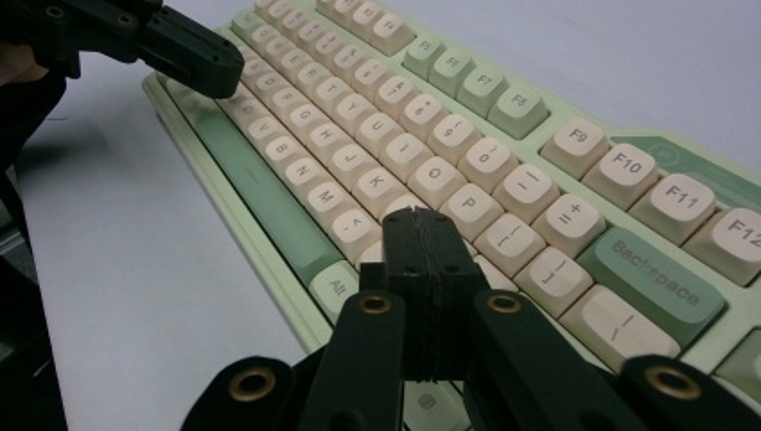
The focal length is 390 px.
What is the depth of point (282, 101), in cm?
19.3
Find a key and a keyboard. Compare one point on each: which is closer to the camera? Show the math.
Key: at (726, 245), depth: about 11.4 cm
Keyboard: at (374, 123), depth: about 17.2 cm
Depths: 11.4 < 17.2
Closer to the camera: key
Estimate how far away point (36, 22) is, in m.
0.15
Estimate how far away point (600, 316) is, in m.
0.11
